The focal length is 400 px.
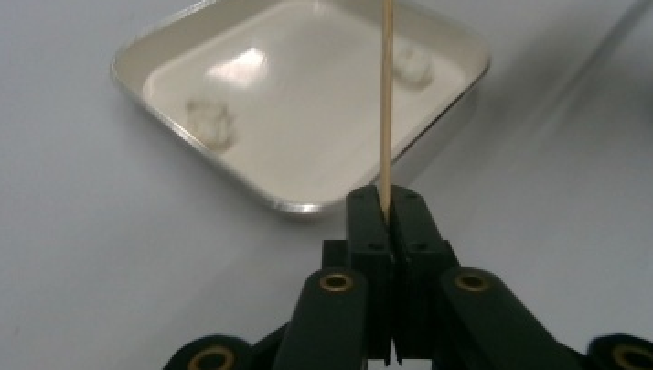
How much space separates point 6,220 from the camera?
16.4cm

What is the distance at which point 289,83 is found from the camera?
21.4 cm

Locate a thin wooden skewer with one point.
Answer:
[386,87]

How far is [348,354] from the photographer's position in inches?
2.09

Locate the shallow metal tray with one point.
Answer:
(300, 200)

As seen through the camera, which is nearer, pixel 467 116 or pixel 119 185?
pixel 119 185

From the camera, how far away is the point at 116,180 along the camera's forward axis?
0.176m

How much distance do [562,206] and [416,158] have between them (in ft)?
0.217

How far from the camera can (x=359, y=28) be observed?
0.245 m

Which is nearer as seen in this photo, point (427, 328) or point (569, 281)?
point (427, 328)

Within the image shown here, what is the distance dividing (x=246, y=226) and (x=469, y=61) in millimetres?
148

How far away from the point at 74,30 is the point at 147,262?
17.6 centimetres

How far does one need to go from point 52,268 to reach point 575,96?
0.258 meters

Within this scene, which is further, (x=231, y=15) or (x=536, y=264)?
(x=231, y=15)

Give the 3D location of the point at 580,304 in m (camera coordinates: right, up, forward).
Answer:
(0.094, -0.044, 0.141)

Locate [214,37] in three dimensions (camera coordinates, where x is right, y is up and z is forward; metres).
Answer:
(-0.065, 0.086, 0.237)

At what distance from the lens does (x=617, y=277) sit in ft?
0.482

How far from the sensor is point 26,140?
0.626 feet

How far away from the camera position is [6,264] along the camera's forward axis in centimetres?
15.2
